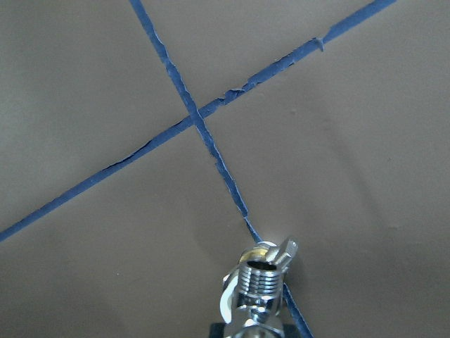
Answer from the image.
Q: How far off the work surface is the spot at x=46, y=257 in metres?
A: It's 0.000 m up.
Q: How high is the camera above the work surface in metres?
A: It's 0.293 m up.
